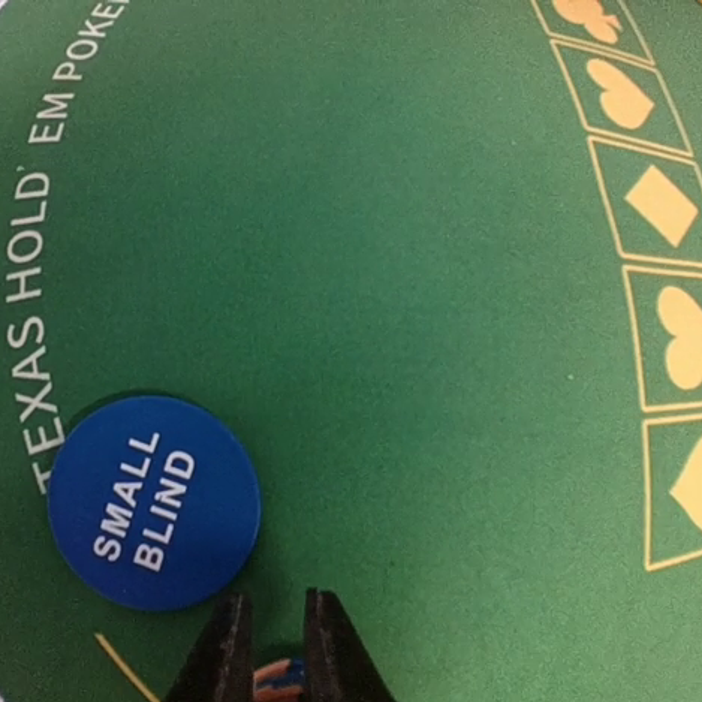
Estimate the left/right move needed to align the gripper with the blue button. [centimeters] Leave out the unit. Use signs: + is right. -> -2.7
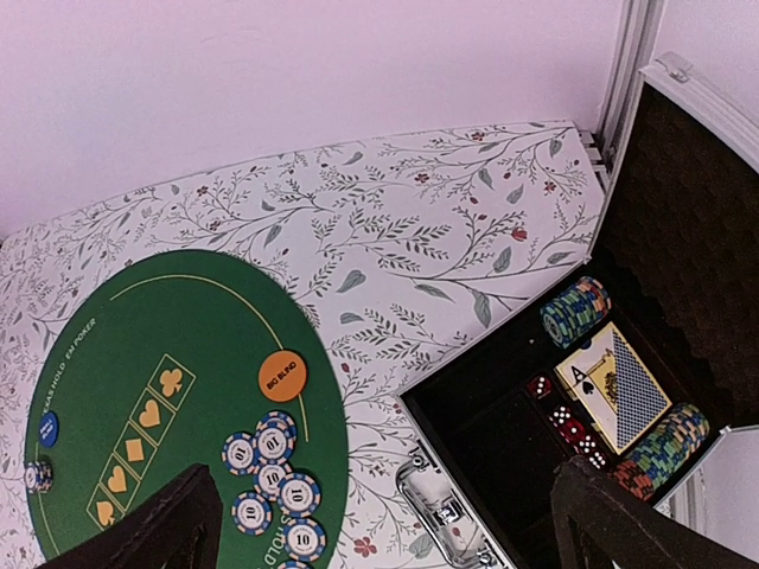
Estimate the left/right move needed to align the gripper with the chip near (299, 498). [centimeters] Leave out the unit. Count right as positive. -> -7.1
